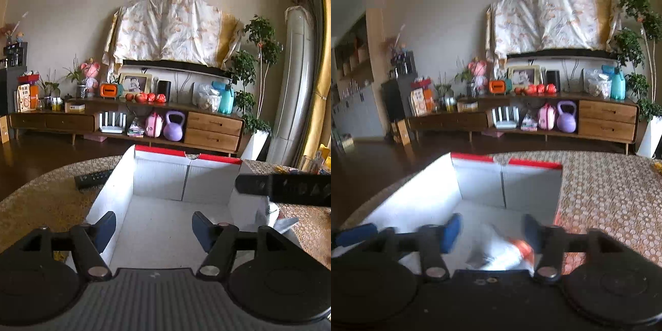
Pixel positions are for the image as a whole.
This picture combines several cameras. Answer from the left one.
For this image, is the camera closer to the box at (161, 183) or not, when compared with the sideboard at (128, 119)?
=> Yep.
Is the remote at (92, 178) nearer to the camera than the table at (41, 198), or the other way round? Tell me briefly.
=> The table.
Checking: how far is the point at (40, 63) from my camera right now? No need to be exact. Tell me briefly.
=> Roughly 1.6m.
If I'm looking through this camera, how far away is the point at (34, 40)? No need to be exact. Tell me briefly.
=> Around 1.5m.
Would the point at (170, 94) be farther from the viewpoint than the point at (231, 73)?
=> Yep.
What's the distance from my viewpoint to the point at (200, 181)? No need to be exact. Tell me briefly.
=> The camera is 0.4m from the point at (200, 181).
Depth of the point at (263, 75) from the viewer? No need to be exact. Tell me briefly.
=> Its depth is about 1.5m.
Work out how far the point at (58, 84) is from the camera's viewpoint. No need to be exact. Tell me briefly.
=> It's 1.7m away.
